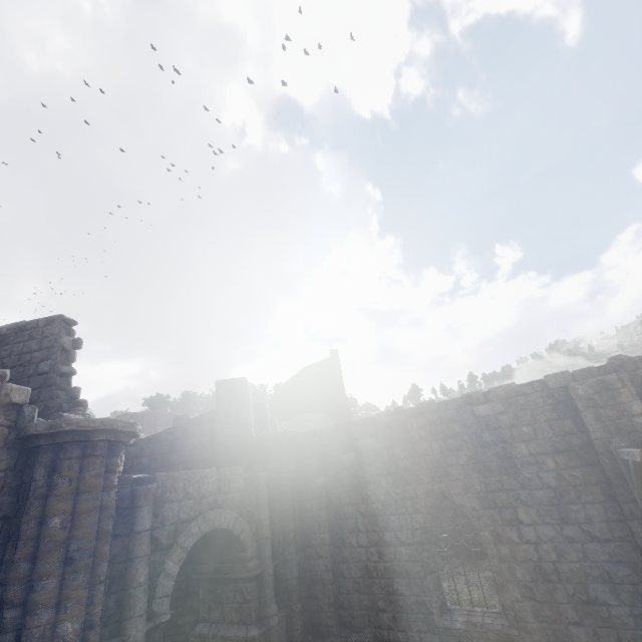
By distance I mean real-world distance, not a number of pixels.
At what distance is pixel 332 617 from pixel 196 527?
5654mm

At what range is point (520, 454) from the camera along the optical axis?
30.6ft

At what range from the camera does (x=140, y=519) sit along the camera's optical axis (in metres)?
7.43

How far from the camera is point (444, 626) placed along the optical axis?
29.2 ft

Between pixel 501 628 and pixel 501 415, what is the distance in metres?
5.36

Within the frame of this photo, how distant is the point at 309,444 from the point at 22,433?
874 centimetres

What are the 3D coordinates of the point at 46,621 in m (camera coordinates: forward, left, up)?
(5.47, 4.67, -5.12)

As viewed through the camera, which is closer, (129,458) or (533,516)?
(533,516)

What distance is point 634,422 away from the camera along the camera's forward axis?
8.02 meters

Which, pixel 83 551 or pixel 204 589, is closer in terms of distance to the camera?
pixel 83 551

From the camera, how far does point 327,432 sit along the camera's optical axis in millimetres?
12773

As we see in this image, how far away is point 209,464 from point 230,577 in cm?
401

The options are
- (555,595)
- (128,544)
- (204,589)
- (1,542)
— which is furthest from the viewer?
(204,589)

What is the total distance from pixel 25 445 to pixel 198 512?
14.7ft

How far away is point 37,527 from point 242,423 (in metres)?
7.50

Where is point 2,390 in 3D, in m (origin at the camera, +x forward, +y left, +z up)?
(6.43, 6.38, -1.40)

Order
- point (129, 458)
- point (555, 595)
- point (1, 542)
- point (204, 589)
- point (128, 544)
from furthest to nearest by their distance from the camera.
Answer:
point (129, 458), point (204, 589), point (555, 595), point (128, 544), point (1, 542)

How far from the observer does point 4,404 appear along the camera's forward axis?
6.45 metres

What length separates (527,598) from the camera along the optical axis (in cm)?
827

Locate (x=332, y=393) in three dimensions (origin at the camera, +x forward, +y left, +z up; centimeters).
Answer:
(4725, -170, -1071)

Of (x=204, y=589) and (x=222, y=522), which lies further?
(x=204, y=589)

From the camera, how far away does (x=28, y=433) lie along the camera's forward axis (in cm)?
637

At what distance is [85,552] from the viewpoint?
20.1 feet
